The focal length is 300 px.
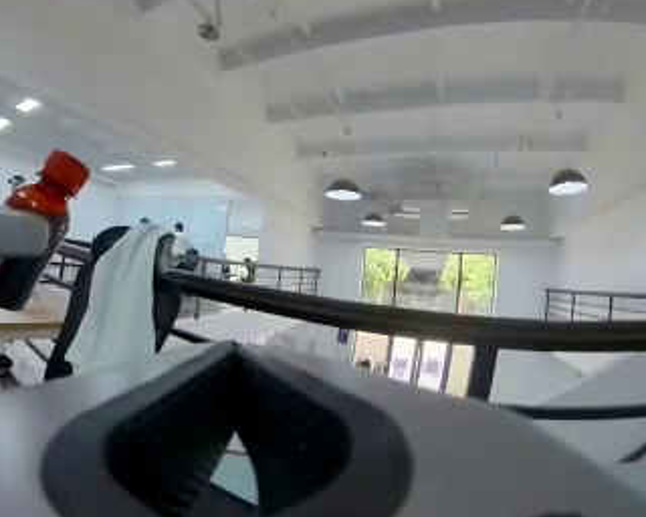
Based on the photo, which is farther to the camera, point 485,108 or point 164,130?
point 485,108

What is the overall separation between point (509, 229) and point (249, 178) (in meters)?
5.639

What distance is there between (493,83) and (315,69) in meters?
2.700

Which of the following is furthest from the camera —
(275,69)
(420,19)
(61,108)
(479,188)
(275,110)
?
(479,188)

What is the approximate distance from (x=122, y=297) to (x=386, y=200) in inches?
259.63

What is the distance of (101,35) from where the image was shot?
205.9cm

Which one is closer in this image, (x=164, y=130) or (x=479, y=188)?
(x=164, y=130)

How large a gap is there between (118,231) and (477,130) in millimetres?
5883

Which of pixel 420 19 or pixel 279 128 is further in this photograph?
pixel 279 128

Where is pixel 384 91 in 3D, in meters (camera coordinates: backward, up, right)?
(-4.499, 2.592, 1.088)

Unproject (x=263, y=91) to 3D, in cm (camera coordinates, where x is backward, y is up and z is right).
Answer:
(-453.4, 276.7, -90.7)

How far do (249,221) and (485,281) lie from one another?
5.275 m

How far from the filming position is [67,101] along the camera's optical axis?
193.8cm

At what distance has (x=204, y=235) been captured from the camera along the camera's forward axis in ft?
18.351

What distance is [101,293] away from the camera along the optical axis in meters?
0.843

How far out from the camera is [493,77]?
386.6cm

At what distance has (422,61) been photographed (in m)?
3.668

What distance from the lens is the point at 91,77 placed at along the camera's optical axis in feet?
6.881

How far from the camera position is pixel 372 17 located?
2.938 meters

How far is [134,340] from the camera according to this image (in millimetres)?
782

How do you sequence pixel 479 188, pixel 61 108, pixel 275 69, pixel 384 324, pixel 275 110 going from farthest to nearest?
1. pixel 479 188
2. pixel 275 110
3. pixel 275 69
4. pixel 61 108
5. pixel 384 324

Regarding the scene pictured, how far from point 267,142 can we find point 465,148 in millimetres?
3697

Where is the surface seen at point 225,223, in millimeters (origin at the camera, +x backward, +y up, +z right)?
(-5666, 655, -1875)
